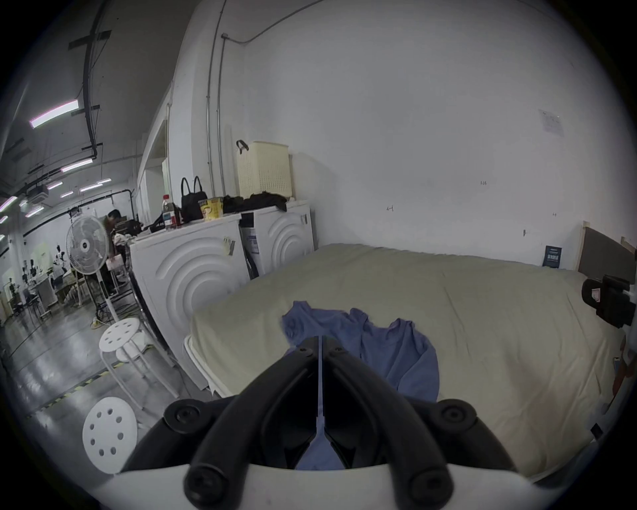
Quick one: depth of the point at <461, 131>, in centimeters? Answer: The point at <461, 131> has a depth from the camera of 78.4 cm.
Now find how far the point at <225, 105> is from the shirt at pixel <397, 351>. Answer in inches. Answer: The shirt at pixel <397, 351> and the point at <225, 105> are 95.2 in apart.
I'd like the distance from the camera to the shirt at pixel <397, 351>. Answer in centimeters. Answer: The shirt at pixel <397, 351> appears at a camera distance of 41.1 cm.
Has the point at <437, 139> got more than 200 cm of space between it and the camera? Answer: Nope
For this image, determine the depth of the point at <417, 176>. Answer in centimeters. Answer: From where the picture was taken, the point at <417, 176> is about 106.0 cm away.
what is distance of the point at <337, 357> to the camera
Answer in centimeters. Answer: From the lens, the point at <337, 357> is about 8.2 cm away.
